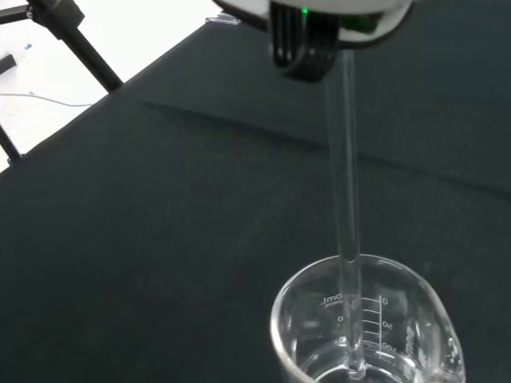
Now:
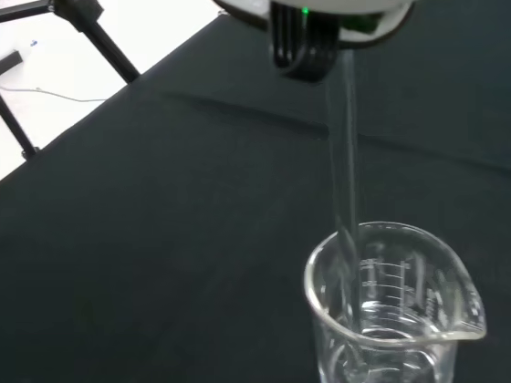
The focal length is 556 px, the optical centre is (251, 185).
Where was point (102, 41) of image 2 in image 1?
[82, 49]
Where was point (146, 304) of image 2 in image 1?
[113, 331]
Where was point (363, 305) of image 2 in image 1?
[339, 341]
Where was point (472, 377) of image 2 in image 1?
out of view
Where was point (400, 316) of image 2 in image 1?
[378, 352]
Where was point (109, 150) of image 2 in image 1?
[84, 164]
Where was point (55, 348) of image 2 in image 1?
[14, 379]
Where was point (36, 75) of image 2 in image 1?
[30, 79]
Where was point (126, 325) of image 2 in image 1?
[90, 354]
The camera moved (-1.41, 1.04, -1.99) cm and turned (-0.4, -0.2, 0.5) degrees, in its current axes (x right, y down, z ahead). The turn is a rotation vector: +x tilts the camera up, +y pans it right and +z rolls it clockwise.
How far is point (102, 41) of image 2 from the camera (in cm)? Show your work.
Same point in image 1: (82, 49)
Lens distortion: small
Corrected for the turn = (82, 49) rotated by (0.4, 0.2, -0.5) degrees = (83, 46)
Shift in x = 83 − 102 = -19 px
Pixels from centre = 83 − 251 = -168 px
Depth = (focal length × move right − pixels from centre × move ahead) / shift = (556 × (-1.41) − (-168) × (-1.99)) / (-19) = (-783.96 − 334.32) / (-19) = -1118.28 / (-19) = 58.9 cm
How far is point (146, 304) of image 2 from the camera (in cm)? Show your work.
Same point in image 1: (113, 331)
Lens distortion: small
Corrected for the turn = (113, 331) rotated by (0.4, 0.2, -0.5) degrees = (117, 328)
Shift in x = 117 − 146 = -29 px
Pixels from centre = 117 − 251 = -134 px
Depth = (focal length × move right − pixels from centre × move ahead) / shift = (556 × (-1.41) − (-134) × (-1.99)) / (-29) = (-783.96 − 266.66) / (-29) = -1050.62 / (-29) = 36.2 cm
